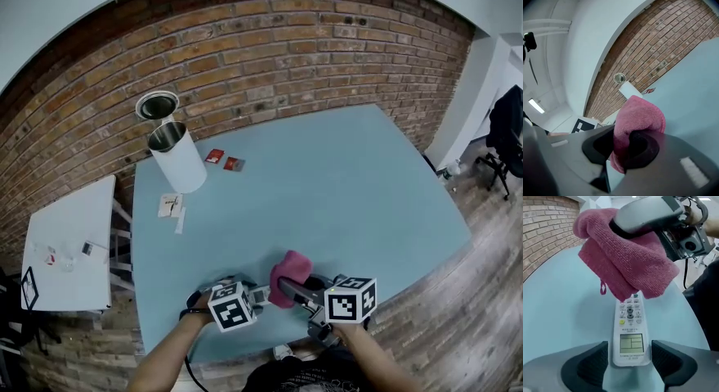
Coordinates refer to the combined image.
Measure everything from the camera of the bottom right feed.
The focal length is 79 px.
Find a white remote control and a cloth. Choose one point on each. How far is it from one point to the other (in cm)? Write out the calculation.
White remote control: pixel (631, 333), depth ~ 10.7 cm
Cloth: pixel (627, 259), depth ~ 6.6 cm
Difference across the image ~ 8.3 cm
Depth difference = 10.7 - 6.6 = 4.1 cm
Straight-line distance = sqrt(difference across the image**2 + depth difference**2) = sqrt(8.3**2 + 4.1**2) = 9.3 cm
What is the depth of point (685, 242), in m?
0.105
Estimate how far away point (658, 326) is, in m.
0.129
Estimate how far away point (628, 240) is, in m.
0.063
